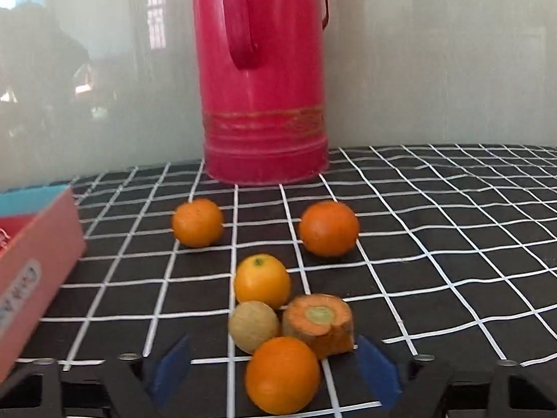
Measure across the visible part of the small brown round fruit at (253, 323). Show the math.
Real size ~ 2.4 cm
Endpoints: (232, 338), (273, 310)
Apparent size = sqrt((273 - 232)**2 + (338 - 310)**2) = 50 px
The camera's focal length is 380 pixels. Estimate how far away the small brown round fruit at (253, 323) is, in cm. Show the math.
Depth = focal length * real size / apparent size = 380 * 2.4 / 50 = 18.2 cm
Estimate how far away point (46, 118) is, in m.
0.47
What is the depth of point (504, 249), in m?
0.26
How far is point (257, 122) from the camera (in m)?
0.37
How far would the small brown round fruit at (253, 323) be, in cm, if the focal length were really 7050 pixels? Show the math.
Depth = focal length * real size / apparent size = 7050 * 2.4 / 50 = 338.4 cm
